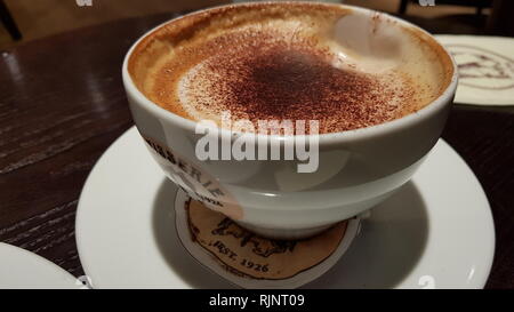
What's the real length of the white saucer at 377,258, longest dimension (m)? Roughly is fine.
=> Approximately 0.16 metres.
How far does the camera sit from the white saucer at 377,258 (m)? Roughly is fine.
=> Approximately 0.25 metres.
